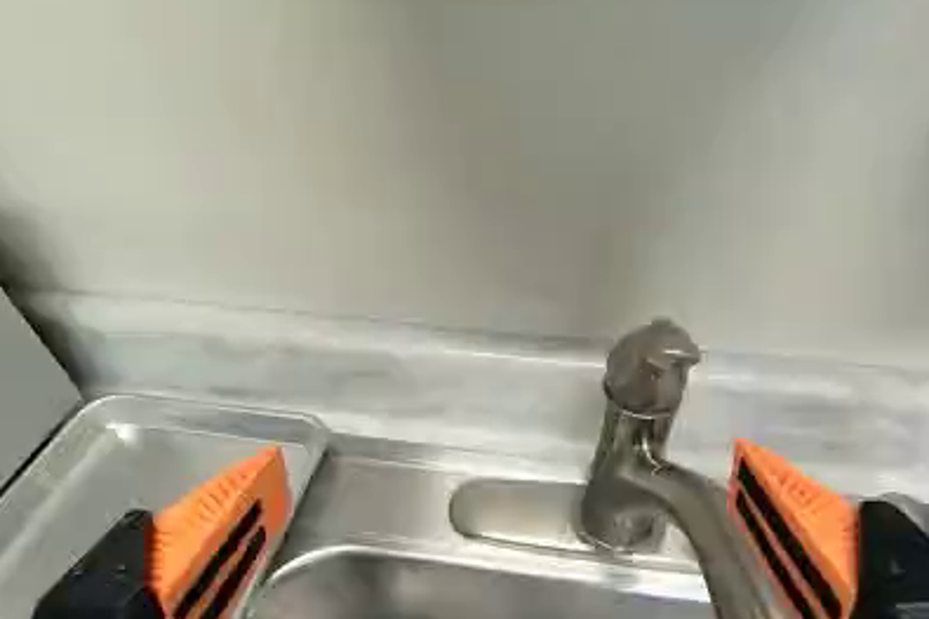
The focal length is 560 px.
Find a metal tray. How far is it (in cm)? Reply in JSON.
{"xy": [130, 453], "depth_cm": 50.5}
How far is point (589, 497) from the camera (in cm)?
41.7
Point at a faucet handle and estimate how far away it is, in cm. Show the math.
Position in the image: (652, 358)
Edges: (628, 411), (672, 320)
Size in the image = √((672 − 628)² + (411 − 320)²) = 101 px
Actual size ≈ 5.9 cm
Depth = focal length × actual size ÷ size in the image = 560 × 5.9 ÷ 101 = 32.7 cm
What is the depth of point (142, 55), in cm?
35.4
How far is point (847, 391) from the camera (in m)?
0.433
